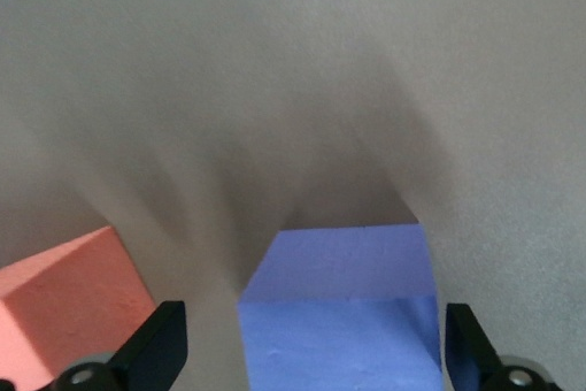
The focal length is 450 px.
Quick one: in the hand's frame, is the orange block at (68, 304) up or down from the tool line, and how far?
1.1 centimeters up.
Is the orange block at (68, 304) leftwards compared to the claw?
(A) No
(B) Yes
(B) Yes
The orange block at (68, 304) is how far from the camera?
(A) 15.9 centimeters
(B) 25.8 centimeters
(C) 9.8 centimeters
(A) 15.9 centimeters
